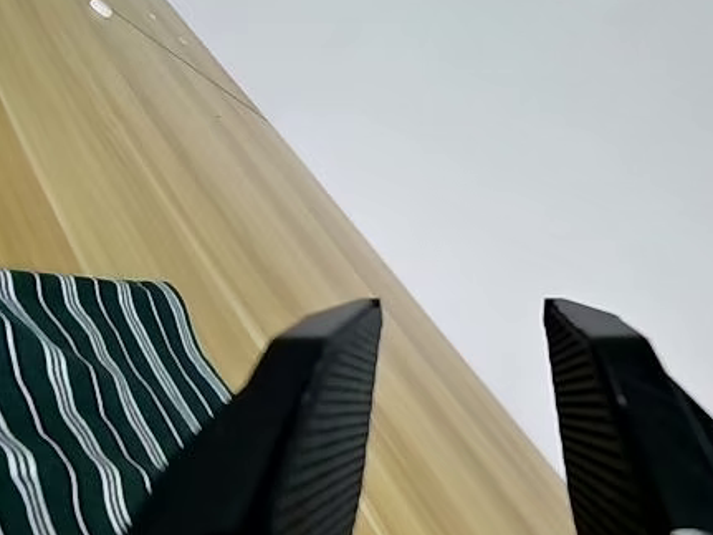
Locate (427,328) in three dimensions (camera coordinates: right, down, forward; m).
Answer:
(0.098, 0.084, 0.676)

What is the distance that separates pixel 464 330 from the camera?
678 millimetres

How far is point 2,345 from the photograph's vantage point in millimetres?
223

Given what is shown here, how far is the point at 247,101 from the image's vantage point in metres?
0.812

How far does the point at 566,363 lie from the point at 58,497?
7.66 inches

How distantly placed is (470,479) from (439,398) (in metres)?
0.102

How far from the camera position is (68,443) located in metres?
0.213

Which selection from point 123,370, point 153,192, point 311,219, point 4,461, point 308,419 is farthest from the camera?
point 311,219

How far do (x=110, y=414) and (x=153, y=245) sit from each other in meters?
0.161

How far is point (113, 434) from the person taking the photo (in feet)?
0.766

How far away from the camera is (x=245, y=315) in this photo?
39.3 centimetres

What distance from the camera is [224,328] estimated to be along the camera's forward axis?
362mm

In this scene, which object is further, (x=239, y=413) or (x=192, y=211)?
(x=192, y=211)

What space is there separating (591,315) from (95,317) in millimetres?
268

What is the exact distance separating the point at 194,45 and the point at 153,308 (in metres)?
0.649

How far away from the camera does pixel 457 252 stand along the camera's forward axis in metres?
0.687

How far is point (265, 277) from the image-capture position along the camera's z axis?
0.459m

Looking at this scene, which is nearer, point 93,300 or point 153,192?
point 93,300

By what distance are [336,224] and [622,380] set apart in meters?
0.661

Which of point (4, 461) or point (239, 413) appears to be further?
point (4, 461)

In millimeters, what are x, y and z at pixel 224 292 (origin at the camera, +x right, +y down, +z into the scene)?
(-99, 19, 395)

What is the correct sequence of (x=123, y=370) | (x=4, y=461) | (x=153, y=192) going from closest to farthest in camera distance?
(x=4, y=461)
(x=123, y=370)
(x=153, y=192)

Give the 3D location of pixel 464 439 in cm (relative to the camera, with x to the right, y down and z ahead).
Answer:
(11.3, 18.1, 51.5)
